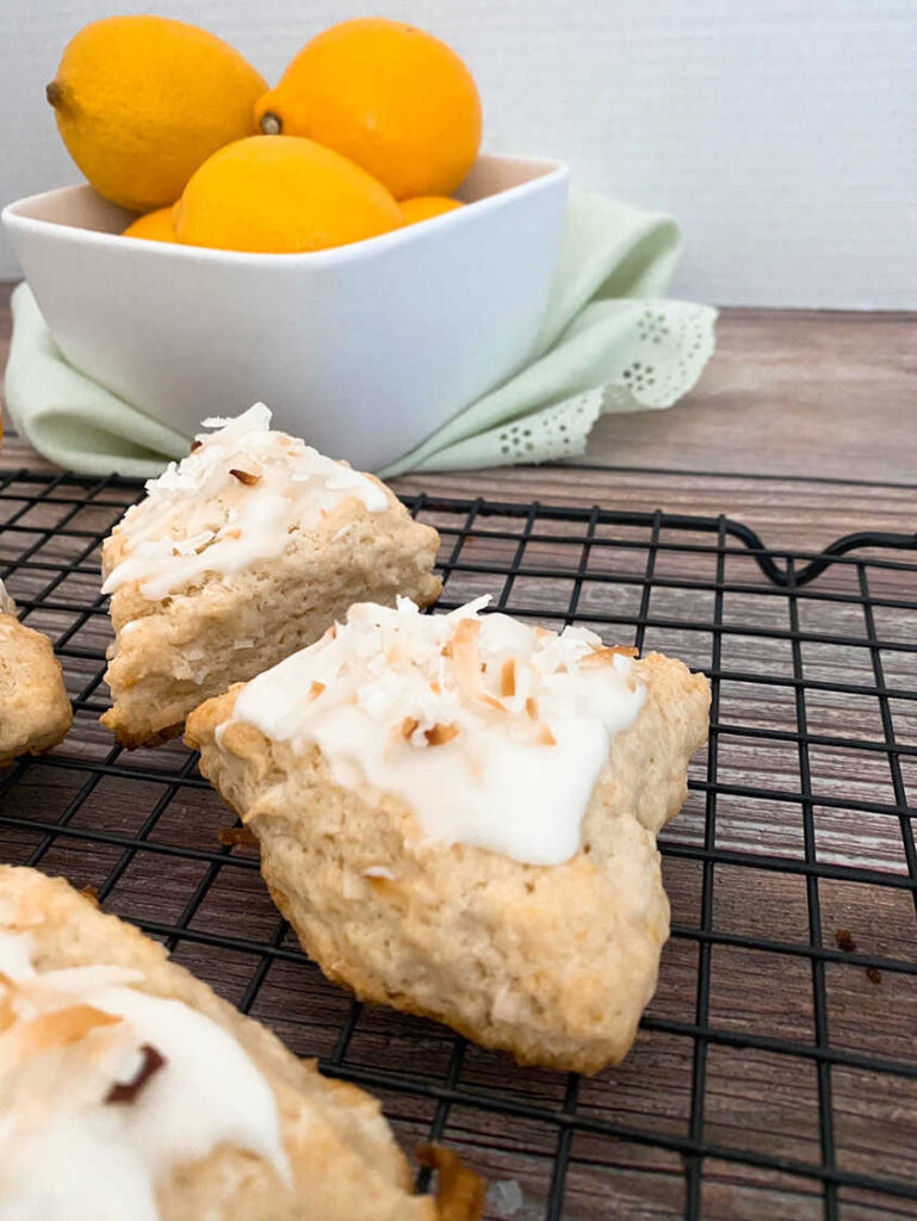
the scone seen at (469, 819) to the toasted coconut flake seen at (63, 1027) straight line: 0.07 m
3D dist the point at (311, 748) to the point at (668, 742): 0.07 m
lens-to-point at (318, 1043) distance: 0.30 m
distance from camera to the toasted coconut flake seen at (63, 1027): 0.26 m
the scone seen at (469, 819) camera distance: 0.29 m
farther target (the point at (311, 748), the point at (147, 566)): The point at (147, 566)
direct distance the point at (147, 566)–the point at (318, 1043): 0.11 m
